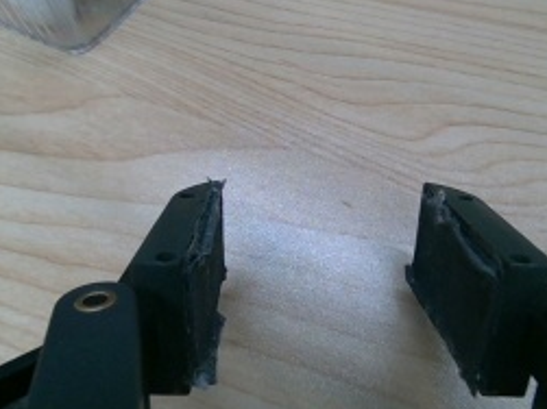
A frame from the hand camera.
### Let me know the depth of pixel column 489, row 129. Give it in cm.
approximately 13.0 centimeters

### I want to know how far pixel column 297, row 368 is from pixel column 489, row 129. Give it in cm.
approximately 8.3 centimeters

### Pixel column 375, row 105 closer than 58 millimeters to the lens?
no

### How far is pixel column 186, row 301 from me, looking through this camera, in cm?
approximately 7.1 centimeters

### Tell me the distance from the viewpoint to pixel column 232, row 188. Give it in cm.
approximately 12.6 centimeters

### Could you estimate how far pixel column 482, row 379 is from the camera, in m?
approximately 0.074 meters

